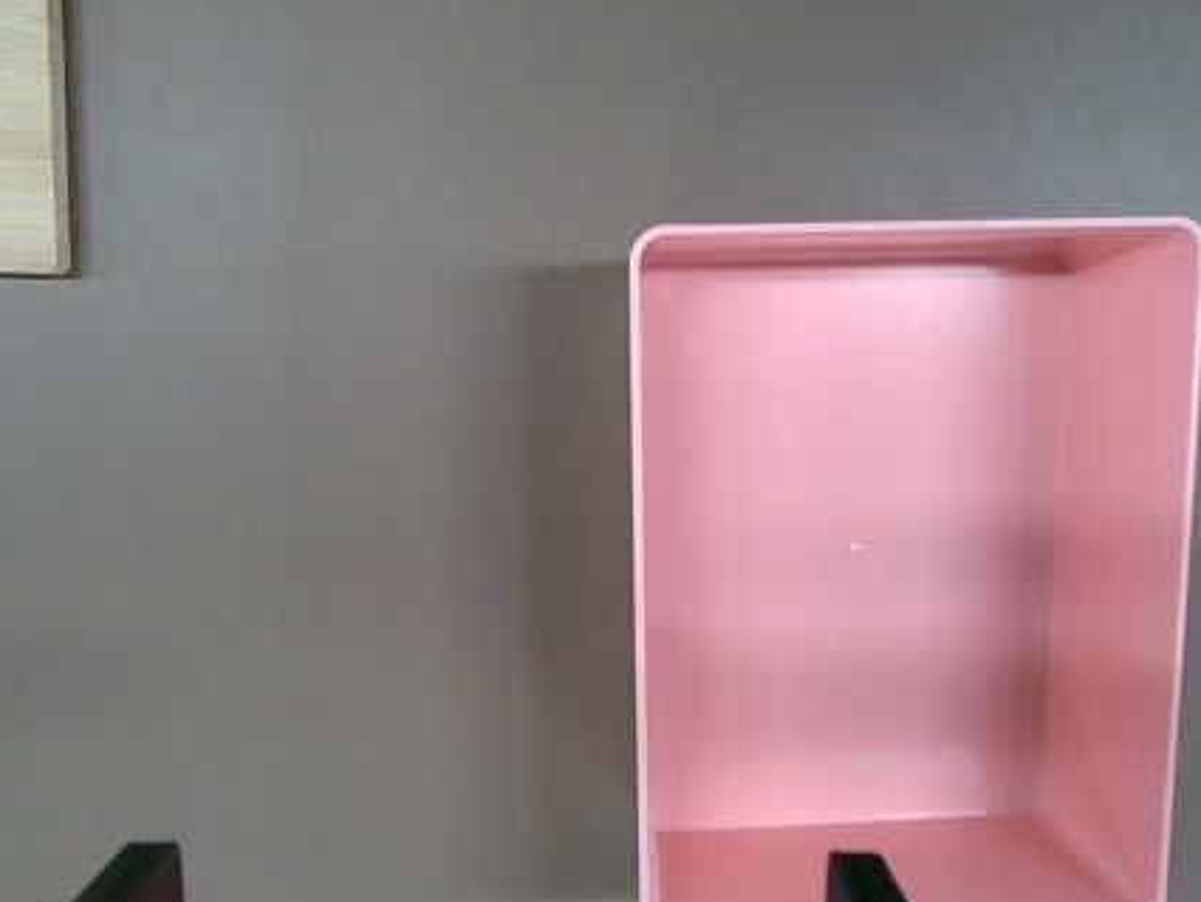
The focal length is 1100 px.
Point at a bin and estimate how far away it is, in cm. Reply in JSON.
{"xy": [1120, 558], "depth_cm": 52.0}
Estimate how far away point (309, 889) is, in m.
0.58
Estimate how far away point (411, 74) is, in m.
0.52
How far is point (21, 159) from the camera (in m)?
0.50
